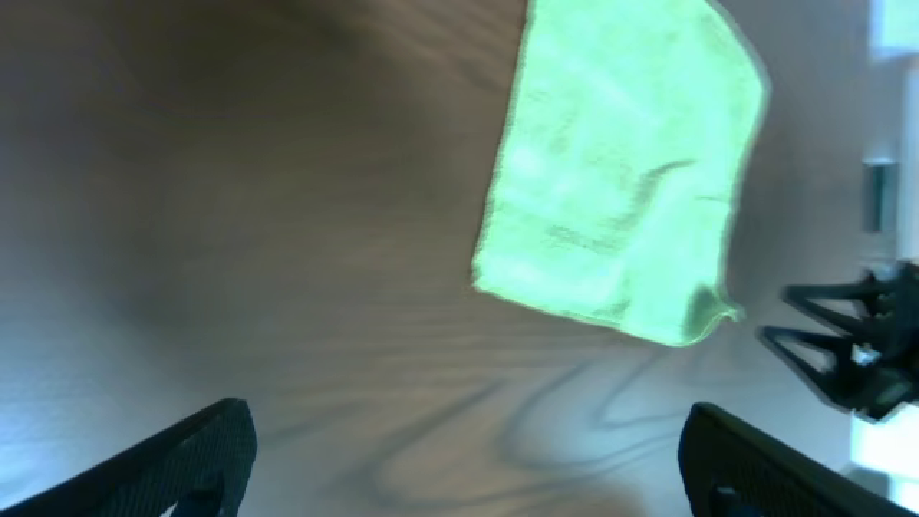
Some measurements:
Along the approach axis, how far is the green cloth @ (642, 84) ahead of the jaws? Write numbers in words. three hundred thirty-five millimetres
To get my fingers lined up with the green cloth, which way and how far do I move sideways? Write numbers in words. right one hundred forty-seven millimetres
